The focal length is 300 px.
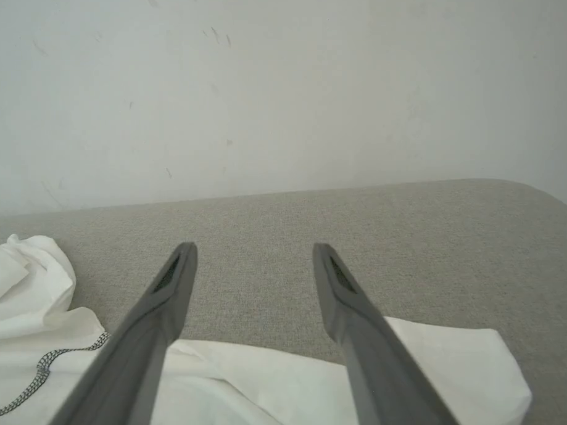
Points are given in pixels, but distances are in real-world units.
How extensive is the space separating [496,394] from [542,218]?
9.96 inches

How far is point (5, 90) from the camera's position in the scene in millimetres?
456

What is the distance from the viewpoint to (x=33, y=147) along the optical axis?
1.690 ft

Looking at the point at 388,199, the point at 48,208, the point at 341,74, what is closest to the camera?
the point at 388,199

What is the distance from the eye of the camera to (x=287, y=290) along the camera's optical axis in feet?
0.842

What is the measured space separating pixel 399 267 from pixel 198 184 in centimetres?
39.3

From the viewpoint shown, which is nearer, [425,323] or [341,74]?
[425,323]

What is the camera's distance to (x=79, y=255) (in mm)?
315

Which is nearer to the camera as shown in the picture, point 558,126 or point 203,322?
point 203,322

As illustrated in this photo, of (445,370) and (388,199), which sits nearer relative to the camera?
(445,370)

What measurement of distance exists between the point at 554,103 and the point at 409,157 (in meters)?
0.215

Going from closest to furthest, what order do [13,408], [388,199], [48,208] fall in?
[13,408] → [388,199] → [48,208]

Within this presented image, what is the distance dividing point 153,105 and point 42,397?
42.0 centimetres

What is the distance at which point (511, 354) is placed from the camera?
8.13 inches

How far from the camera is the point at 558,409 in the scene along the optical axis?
177mm

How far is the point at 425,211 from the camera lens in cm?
36.2

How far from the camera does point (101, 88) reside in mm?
459

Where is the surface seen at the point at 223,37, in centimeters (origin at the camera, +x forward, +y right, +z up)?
(42.4, -8.7, 24.8)

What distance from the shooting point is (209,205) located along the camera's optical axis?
40.2 cm

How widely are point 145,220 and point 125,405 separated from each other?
354 mm

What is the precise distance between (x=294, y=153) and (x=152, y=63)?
261 millimetres

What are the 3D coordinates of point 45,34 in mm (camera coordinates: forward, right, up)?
(414, -355, 268)

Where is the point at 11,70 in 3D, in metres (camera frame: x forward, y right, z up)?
(0.440, -0.439, 0.231)
